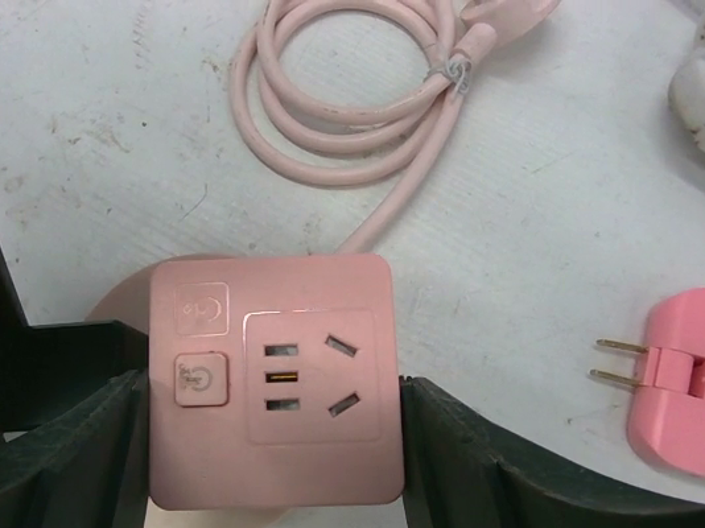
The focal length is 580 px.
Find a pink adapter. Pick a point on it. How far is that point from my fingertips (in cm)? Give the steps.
Where the fingertips would meet: at (274, 386), depth ≈ 14.9 cm
Pink adapter: at (276, 436), depth ≈ 13.1 cm
Forward = object depth − fingertip depth = 13.1 − 14.9 = -1.8 cm
Right of the fingertips ≈ 0.1 cm
Down from the fingertips ≈ 0.9 cm
Distance = √(forward² + right² + down²) = √((-1.8)² + 0.1² + 0.9²) = 2.0 cm
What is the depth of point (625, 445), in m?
0.208
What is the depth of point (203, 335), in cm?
13.7
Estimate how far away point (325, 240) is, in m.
0.234
